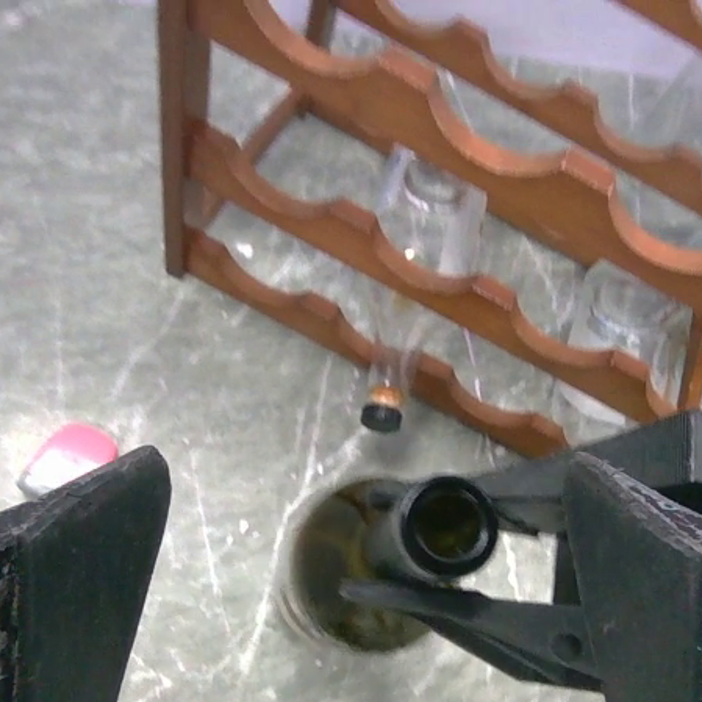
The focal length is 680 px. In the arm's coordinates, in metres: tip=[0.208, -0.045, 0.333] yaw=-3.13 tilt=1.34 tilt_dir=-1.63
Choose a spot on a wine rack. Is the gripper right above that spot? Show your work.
Wine rack: at (372, 94)
Spot straight below the gripper: (239, 617)
Gap right in the picture: about 0.018 m
Gap up in the picture: about 0.206 m
Picture right, in the arm's axes = (cos(yaw), sin(yaw)) = (cos(-3.13), sin(-3.13)) = (-1.000, -0.012)
Picture up, in the arm's axes = (-sin(yaw), cos(yaw)) = (0.012, -1.000)
Move = gap right * picture right + gap up * picture up = 0.018 * (-1.000, -0.012) + 0.206 * (0.012, -1.000) = (-0.016, -0.206) m
New position = tip + move = (0.208, -0.045) + (-0.016, -0.206) = (0.192, -0.251) m
Length of the move = sqrt((-0.016)^2 + (-0.206)^2) = 0.207 m
Lined up (within 0.02 m)? 0.207 >= 0.02, so no
